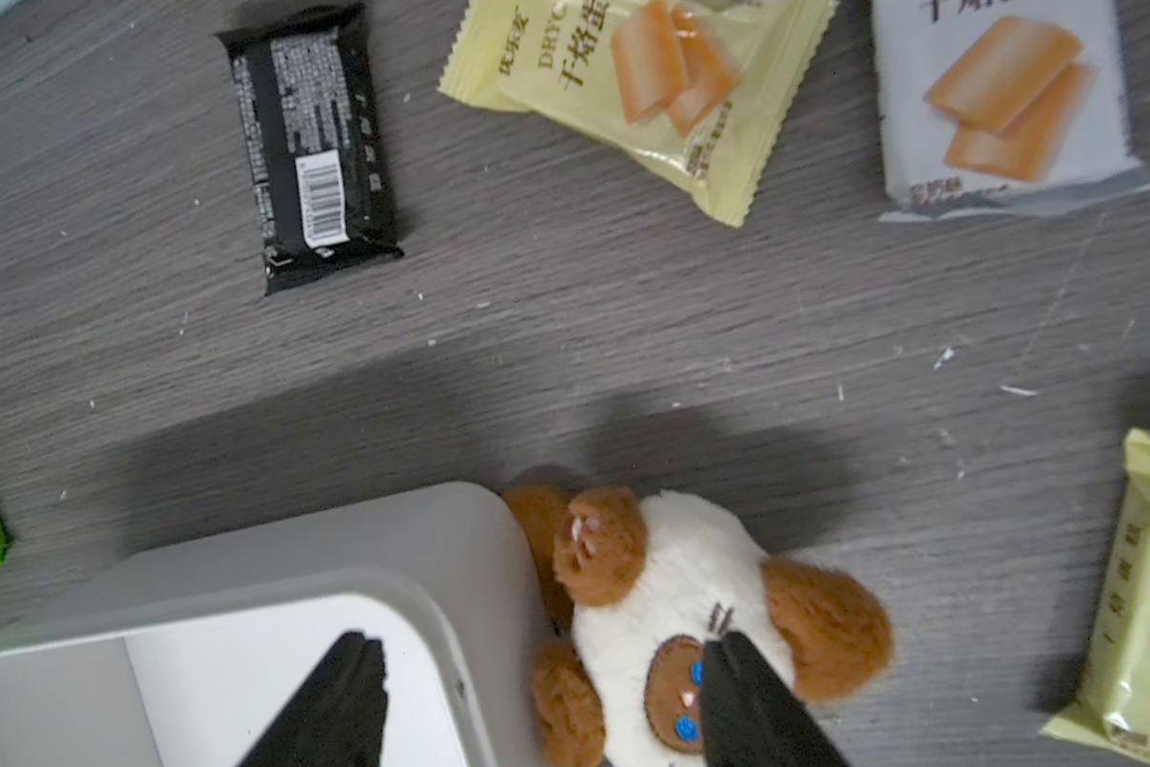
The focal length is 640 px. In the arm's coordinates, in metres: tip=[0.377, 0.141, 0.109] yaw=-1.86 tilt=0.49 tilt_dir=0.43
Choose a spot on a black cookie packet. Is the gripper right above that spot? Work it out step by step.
Black cookie packet: at (298, 60)
Spot straight below the gripper: (676, 448)
Offset right in the image ≈ -0.114 m
Offset up in the image ≈ 0.106 m
Image right, in the arm's axes = (cos(yaw), sin(yaw)) = (cos(-1.86), sin(-1.86)) = (-0.285, -0.958)
Image up, in the arm's axes = (-sin(yaw), cos(yaw)) = (0.958, -0.285)
Move = offset right × image right + offset up × image up = -0.114 × (-0.285, -0.958) + 0.106 × (0.958, -0.285) = (0.134, 0.079) m
Target = tip + move = (0.377, 0.141) + (0.134, 0.079) = (0.511, 0.220) m
Length of the move = √(0.134² + 0.079²) = 0.156 m
Lined up (within 0.02 m)? 0.156 ≥ 0.02, so no
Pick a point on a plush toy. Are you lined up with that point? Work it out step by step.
Plush toy: at (659, 575)
Spot straight below the gripper: (676, 448)
Offset right in the image ≈ 0.002 m
Offset up in the image ≈ -0.019 m
Image right, in the arm's axes = (cos(yaw), sin(yaw)) = (cos(-1.86), sin(-1.86)) = (-0.285, -0.958)
Image up, in the arm's axes = (-sin(yaw), cos(yaw)) = (0.958, -0.285)
Move = offset right × image right + offset up × image up = 0.002 × (-0.285, -0.958) + (-0.019) × (0.958, -0.285) = (-0.019, 0.003) m
Target = tip + move = (0.377, 0.141) + (-0.019, 0.003) = (0.358, 0.144) m
Length of the move = √((-0.019)² + 0.003²) = 0.019 m
Lined up (within 0.02 m)? 0.019 < 0.02, so yes
